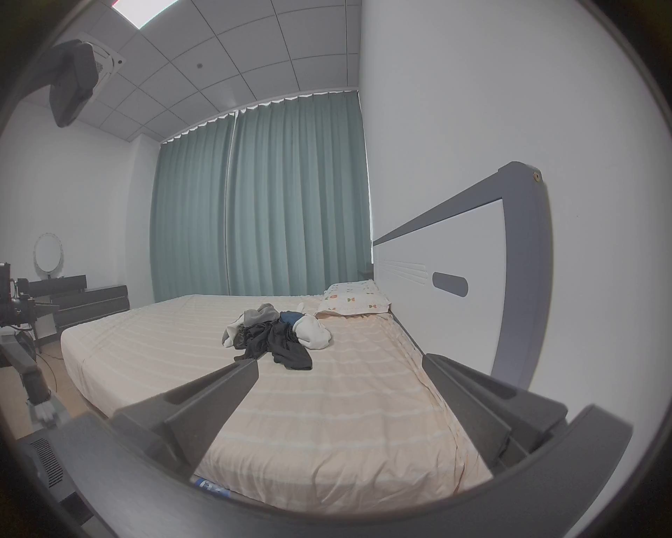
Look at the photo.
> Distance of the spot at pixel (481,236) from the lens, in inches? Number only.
9.8
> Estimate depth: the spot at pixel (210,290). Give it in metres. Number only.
2.075
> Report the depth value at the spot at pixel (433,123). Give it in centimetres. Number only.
35.5
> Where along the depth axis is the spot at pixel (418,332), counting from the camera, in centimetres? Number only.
55.6
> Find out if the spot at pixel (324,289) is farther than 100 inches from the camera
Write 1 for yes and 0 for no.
0
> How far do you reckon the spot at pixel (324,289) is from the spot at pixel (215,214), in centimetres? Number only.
167.9
